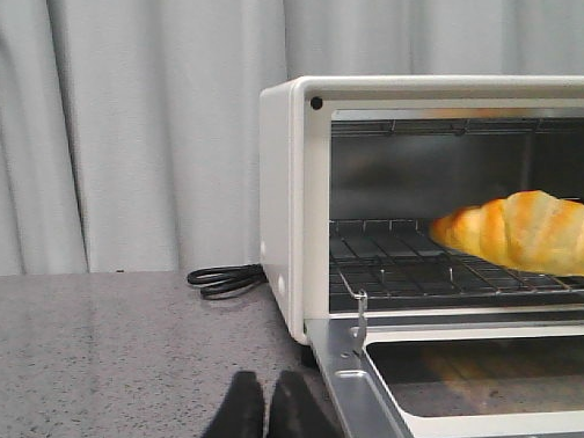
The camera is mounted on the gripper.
> State the distance between the gripper fingertips and the golden-brown ridged bread. Give it in cm. Round it.
31
